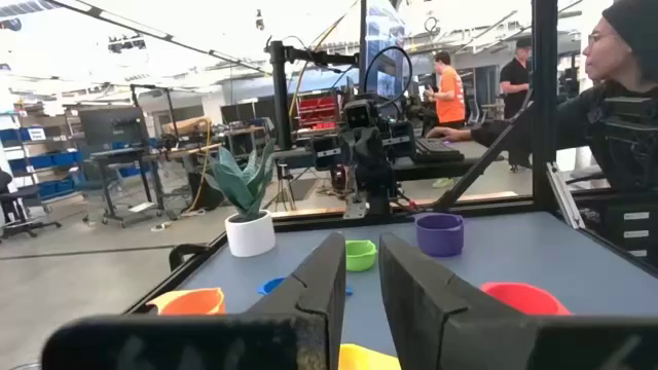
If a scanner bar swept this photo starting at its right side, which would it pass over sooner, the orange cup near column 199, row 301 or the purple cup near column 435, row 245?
The purple cup.
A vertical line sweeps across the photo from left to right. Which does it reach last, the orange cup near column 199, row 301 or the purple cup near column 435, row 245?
The purple cup.
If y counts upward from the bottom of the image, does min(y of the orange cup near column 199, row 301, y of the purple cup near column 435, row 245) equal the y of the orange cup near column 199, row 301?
Yes.
